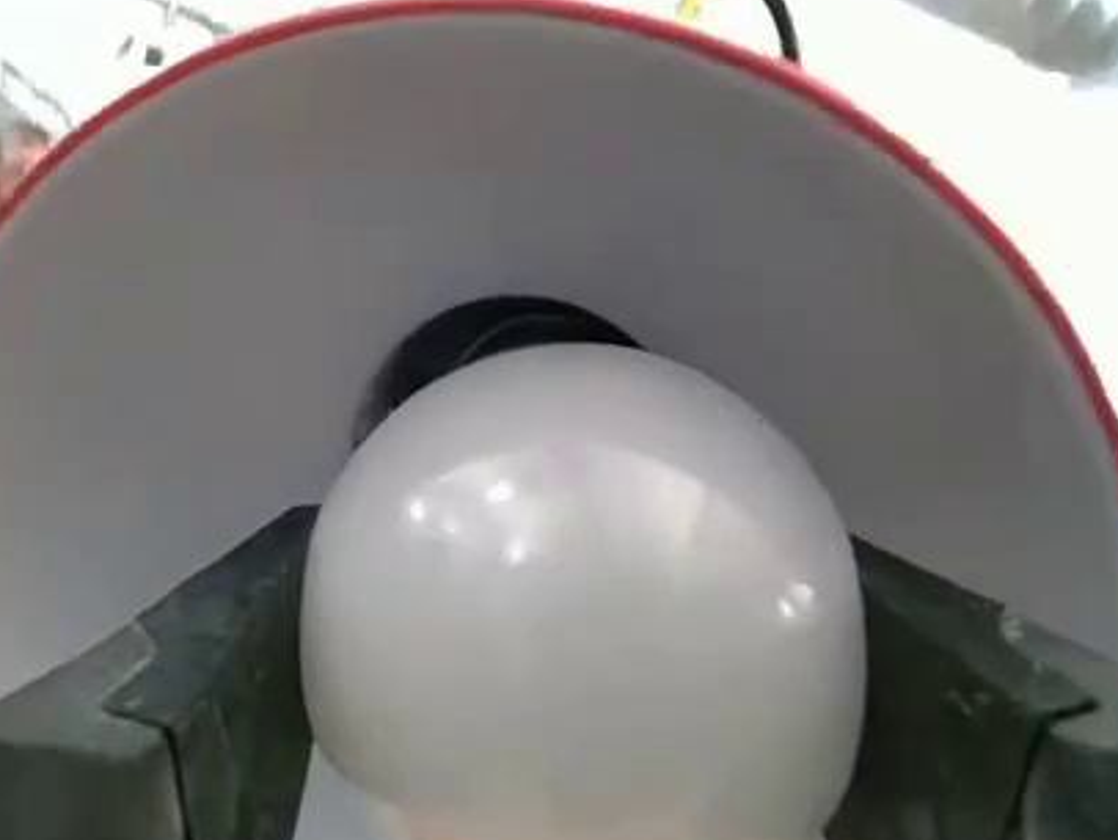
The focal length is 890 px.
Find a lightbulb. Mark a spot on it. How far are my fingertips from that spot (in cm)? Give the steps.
Where the fingertips would meet: pixel (540, 558), depth ≈ 10.9 cm
Lightbulb: pixel (585, 656), depth ≈ 7.6 cm
Ahead = object depth − fingertip depth = 7.6 − 10.9 = -3.3 cm
Right of the fingertips ≈ 0.1 cm
Down from the fingertips ≈ 0.3 cm
Straight-line distance = √(ahead² + right² + down²) = √((-3.3)² + 0.1² + 0.3²) = 3.3 cm
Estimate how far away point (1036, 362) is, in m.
0.093
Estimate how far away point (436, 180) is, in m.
0.107
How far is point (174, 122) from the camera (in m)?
0.099
